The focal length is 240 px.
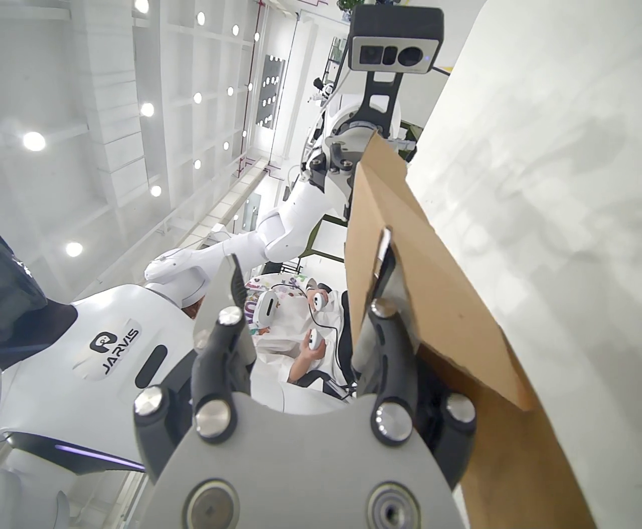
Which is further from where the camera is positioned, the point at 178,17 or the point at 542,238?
the point at 178,17

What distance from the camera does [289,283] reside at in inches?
43.14

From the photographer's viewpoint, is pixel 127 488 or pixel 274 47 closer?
pixel 127 488

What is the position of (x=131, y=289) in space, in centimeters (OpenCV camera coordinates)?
(-35.5, 8.0, 44.1)

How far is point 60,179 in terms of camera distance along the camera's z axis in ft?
10.626

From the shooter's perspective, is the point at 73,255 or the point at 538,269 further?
the point at 73,255

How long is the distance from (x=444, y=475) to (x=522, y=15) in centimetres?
52.6

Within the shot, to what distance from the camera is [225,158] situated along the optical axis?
6500mm

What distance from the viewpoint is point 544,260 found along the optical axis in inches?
8.28

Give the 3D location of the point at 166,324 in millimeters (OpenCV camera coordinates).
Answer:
(-263, 134, 406)

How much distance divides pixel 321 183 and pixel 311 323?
855 mm

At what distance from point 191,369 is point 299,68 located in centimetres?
651.5

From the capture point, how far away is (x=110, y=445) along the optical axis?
0.953 feet

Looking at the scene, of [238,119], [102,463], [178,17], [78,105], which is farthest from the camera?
[238,119]

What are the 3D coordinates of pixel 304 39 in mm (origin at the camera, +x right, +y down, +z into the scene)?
(-256, -4391, 4870)

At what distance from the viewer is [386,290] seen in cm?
10.3

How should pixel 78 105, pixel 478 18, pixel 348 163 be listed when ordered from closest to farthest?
pixel 348 163, pixel 478 18, pixel 78 105

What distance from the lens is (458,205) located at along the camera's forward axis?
14.25 inches

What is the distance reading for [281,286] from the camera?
3.535 feet

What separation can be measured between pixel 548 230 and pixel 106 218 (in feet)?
18.243

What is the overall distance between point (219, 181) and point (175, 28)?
129.61 inches

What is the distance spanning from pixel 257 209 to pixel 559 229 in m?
6.773

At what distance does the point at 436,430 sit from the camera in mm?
64
